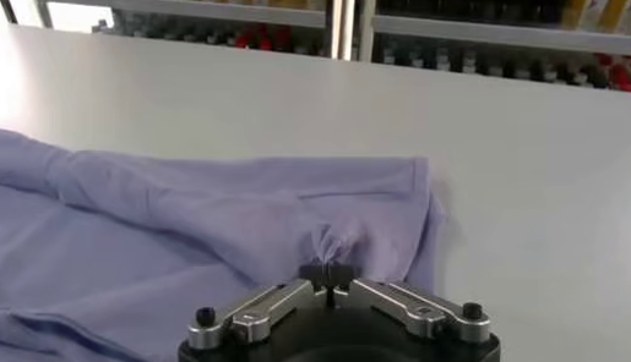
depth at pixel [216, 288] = 256 millimetres
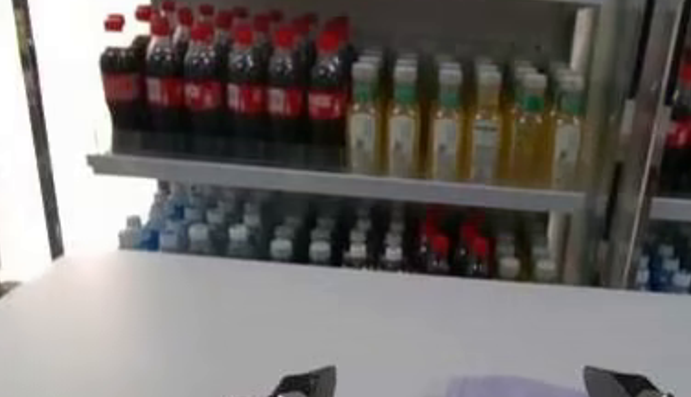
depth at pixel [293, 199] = 1355 millimetres
